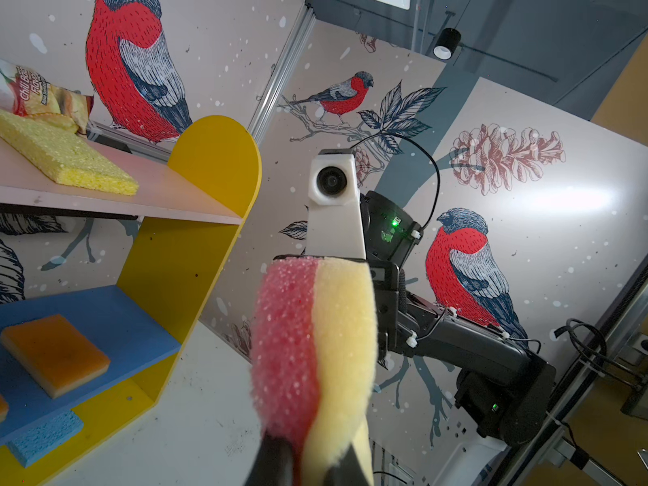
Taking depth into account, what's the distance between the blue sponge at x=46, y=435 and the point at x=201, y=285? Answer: 11.3 inches
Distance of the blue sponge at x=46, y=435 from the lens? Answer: 14.8 inches
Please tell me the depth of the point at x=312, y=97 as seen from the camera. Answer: 31.8 inches
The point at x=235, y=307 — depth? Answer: 35.2 inches
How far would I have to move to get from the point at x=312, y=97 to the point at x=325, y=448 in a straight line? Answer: 34.2 inches
